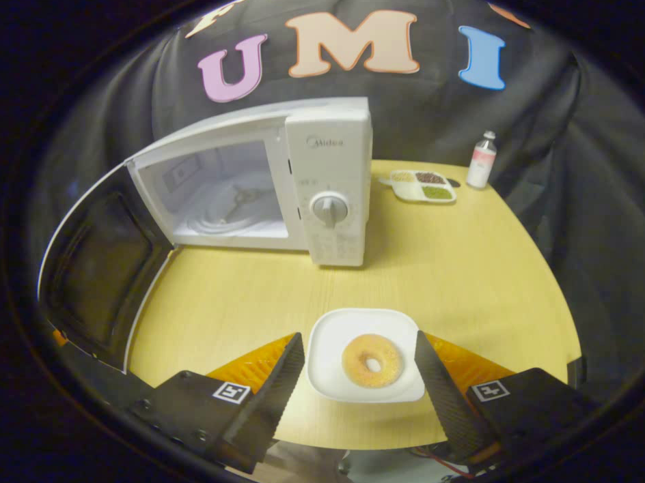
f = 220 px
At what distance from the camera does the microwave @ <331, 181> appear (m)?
About 0.225 m.
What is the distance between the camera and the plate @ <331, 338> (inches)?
About 10.1 in.
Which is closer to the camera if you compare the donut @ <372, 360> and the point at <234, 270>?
The donut @ <372, 360>.
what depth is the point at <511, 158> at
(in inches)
About 19.1 in.
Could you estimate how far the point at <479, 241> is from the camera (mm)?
About 339 mm.
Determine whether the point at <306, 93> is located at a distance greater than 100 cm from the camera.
No.
